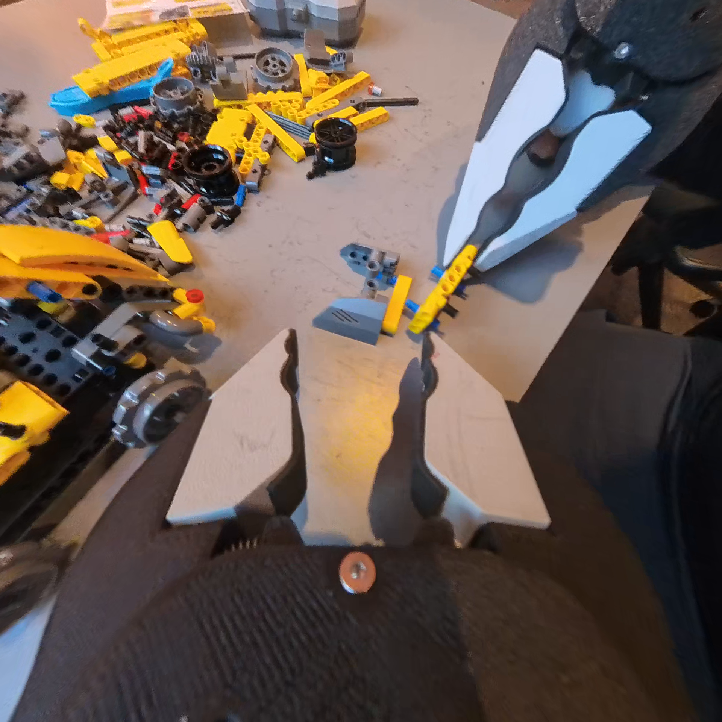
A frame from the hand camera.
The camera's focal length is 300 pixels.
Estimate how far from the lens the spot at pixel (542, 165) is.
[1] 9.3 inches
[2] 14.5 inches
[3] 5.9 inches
[1]
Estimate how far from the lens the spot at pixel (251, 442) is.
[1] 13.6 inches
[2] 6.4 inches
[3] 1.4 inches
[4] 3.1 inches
[4]
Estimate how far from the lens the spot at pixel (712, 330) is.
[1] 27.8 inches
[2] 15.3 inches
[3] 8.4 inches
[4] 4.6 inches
[2]
